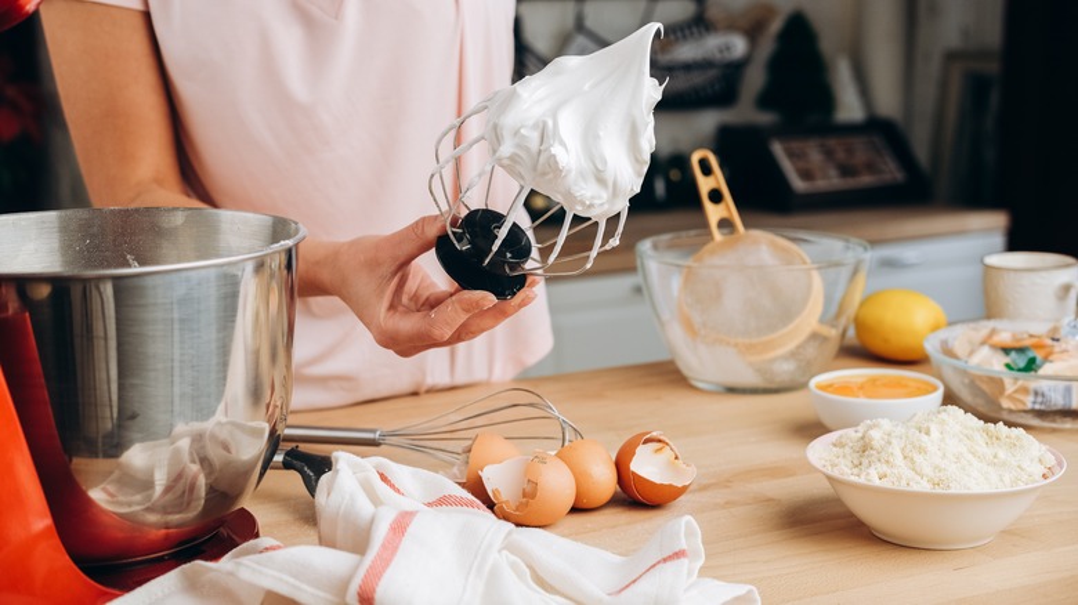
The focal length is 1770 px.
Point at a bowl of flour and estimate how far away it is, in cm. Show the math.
Location: (936, 475)
Opposite edges: (809, 462), (1057, 478)
Span in the image = sqrt((1057 - 809)**2 + (478 - 462)**2) = 249 px
Physical span ~ 15.5 cm
Distance from the camera = focal length * physical span / span in the image = 1770 * 15.5 / 249 = 110.2 cm
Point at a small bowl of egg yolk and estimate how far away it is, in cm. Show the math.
Location: (872, 395)
Opposite edges: (811, 399), (943, 391)
Span in the image = sqrt((943 - 811)**2 + (399 - 391)**2) = 132 px
Physical span ~ 9.9 cm
Distance from the camera = focal length * physical span / span in the image = 1770 * 9.9 / 132 = 132.8 cm
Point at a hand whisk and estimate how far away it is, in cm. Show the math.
Location: (460, 427)
Opposite edges: (286, 441), (565, 419)
Span in the image = sqrt((565 - 286)**2 + (441 - 419)**2) = 280 px
Physical span ~ 21.2 cm
Distance from the camera = focal length * physical span / span in the image = 1770 * 21.2 / 280 = 134.0 cm
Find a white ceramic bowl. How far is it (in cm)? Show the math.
Location: (930, 506)
Opposite edges: (809, 462), (1019, 514)
Span in the image = sqrt((1019 - 809)**2 + (514 - 462)**2) = 216 px
Physical span ~ 13.3 cm
Distance from the camera = focal length * physical span / span in the image = 1770 * 13.3 / 216 = 109.0 cm
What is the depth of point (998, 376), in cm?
130.7
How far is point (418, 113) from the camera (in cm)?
150.2
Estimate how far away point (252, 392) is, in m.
1.029
